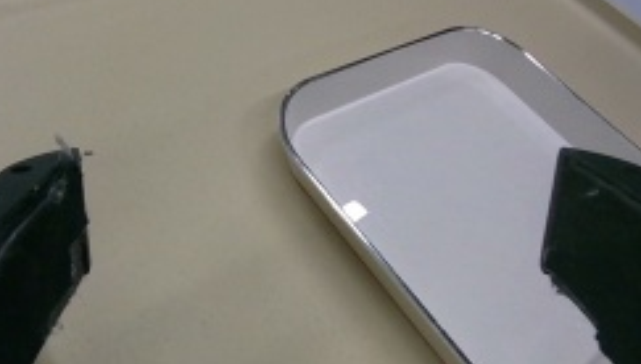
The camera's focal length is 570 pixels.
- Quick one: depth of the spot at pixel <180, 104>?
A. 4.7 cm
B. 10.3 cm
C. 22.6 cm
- C
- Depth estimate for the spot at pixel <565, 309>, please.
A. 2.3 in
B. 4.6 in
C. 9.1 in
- C
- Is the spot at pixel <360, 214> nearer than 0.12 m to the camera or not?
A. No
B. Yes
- A
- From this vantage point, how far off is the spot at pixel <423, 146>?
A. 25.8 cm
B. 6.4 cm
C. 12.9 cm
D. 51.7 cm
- A
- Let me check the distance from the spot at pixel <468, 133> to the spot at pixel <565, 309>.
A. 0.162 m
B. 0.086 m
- B
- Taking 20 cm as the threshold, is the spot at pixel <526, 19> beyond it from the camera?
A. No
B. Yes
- B
